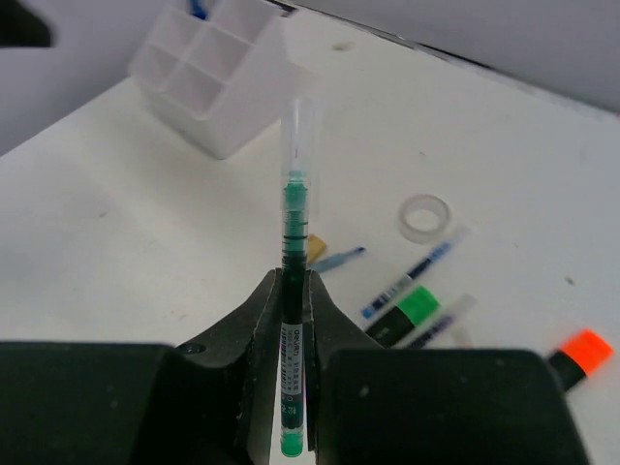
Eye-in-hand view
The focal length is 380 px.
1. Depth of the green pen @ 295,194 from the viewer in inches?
Maybe 5.5 inches.
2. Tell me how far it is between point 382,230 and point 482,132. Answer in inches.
Around 7.4 inches.
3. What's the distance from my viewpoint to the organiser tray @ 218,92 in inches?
The organiser tray @ 218,92 sits about 18.5 inches away.
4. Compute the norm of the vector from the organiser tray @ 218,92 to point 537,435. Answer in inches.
They're about 19.7 inches apart.
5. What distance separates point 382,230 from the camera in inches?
It's roughly 16.1 inches from the lens.
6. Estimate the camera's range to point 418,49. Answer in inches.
23.8 inches.
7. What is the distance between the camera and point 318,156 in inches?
18.9 inches.
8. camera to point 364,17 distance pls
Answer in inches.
Depth: 25.7 inches.
